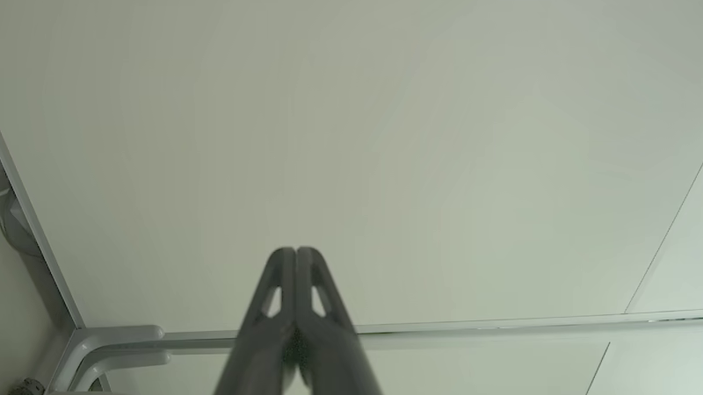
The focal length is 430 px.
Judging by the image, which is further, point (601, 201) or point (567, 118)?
point (601, 201)

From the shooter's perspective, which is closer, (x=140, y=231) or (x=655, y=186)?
(x=140, y=231)

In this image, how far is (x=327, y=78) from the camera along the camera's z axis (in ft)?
2.140

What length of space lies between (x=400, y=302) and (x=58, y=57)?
0.735 m

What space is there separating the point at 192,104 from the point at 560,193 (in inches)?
25.20

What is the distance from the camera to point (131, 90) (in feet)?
2.043

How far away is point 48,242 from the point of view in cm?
72.7

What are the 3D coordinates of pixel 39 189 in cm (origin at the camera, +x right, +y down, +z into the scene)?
(-53.0, -1.7, 67.6)

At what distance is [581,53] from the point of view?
2.223ft

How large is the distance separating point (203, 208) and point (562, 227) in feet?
2.159

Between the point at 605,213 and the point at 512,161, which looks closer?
the point at 512,161

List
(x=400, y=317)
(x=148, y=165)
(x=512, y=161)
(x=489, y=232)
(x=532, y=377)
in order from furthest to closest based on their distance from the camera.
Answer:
1. (x=532, y=377)
2. (x=400, y=317)
3. (x=489, y=232)
4. (x=512, y=161)
5. (x=148, y=165)

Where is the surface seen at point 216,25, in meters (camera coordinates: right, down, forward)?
(-0.187, -0.240, 0.596)

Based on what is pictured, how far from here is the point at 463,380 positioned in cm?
99.9

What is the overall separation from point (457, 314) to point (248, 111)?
601mm

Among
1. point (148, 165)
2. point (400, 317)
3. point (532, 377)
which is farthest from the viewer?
point (532, 377)

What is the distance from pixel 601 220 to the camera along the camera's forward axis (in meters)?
0.833

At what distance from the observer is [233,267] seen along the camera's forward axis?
0.801 meters

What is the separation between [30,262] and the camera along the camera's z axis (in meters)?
0.784

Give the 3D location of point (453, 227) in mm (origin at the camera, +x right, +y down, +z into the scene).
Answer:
(187, 56, 809)

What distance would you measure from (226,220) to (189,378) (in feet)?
1.501

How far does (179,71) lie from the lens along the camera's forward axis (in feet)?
2.030

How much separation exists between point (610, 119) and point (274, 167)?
546 millimetres
